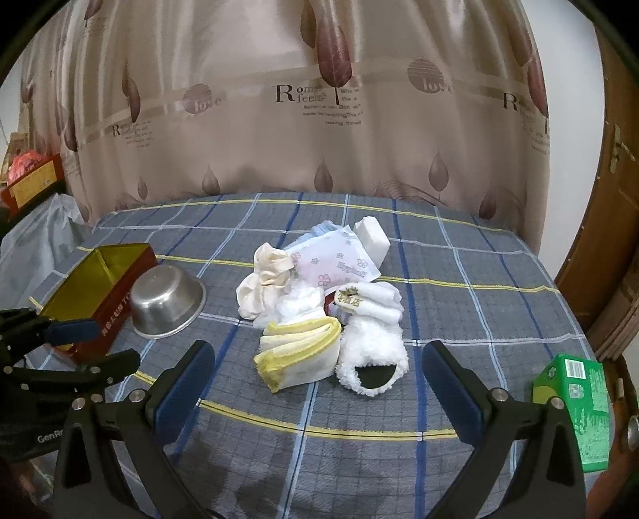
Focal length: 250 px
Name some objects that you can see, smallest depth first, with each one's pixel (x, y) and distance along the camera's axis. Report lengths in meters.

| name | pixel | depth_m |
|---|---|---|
| yellow and white cloth | [308, 351] | 0.176 |
| folded white towel | [373, 355] | 0.199 |
| folded white towel | [381, 300] | 0.213 |
| silver metal bowl | [165, 300] | 0.258 |
| folded white towel | [259, 292] | 0.276 |
| white floral pouch | [331, 260] | 0.286 |
| white sponge block | [376, 244] | 0.290 |

